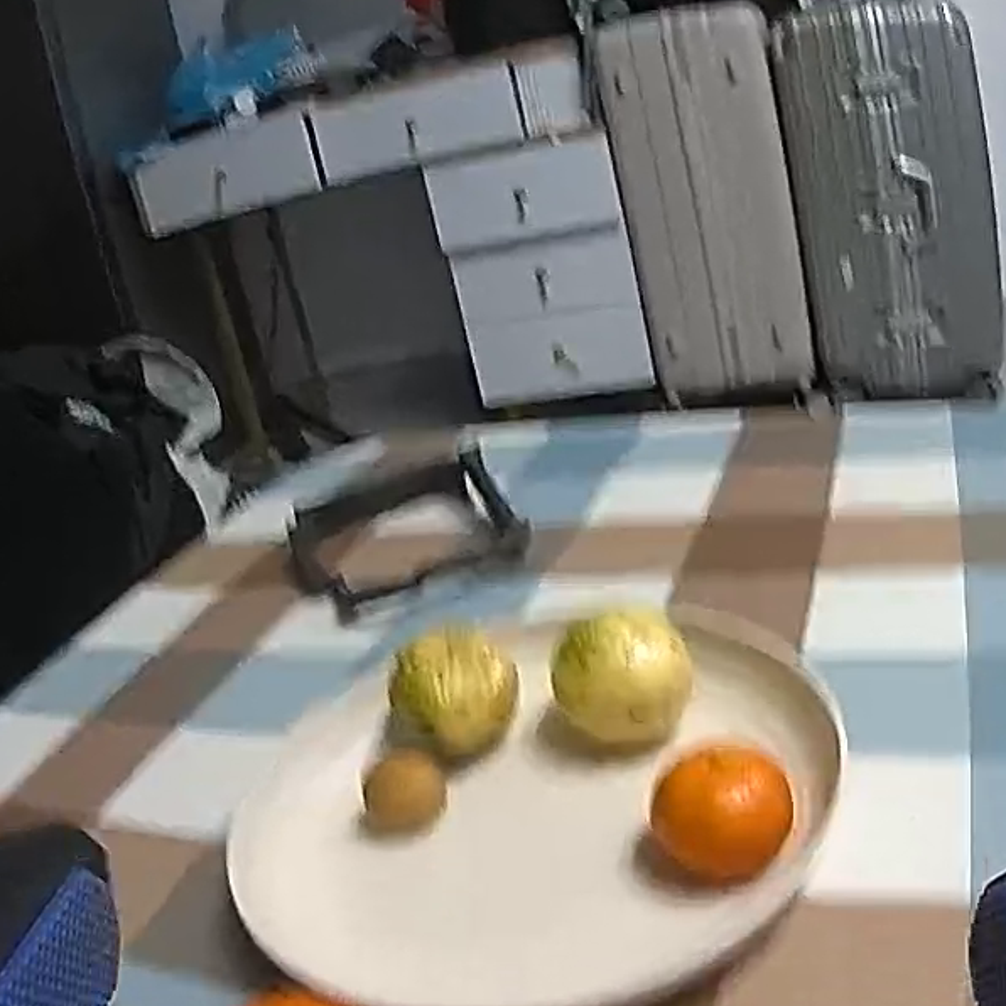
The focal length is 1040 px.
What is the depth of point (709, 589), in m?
0.458
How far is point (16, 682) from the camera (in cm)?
72.9
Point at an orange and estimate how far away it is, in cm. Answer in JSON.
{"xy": [726, 807], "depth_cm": 28.0}
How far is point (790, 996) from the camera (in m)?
0.254
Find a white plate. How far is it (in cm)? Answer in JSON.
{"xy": [529, 914], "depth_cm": 30.0}
